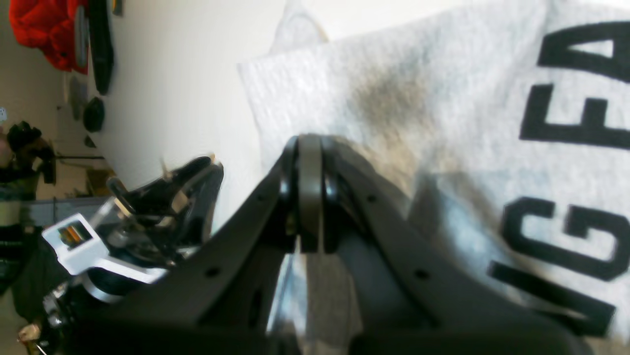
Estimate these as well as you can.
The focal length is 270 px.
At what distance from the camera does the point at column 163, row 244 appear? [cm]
about 25.6 cm
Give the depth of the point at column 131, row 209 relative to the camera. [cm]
about 26.0 cm
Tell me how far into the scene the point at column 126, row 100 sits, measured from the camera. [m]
about 0.509 m
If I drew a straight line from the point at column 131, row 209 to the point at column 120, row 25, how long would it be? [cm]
about 47.5 cm
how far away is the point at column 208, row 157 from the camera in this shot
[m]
about 0.283 m
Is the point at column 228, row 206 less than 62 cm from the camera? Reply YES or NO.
YES
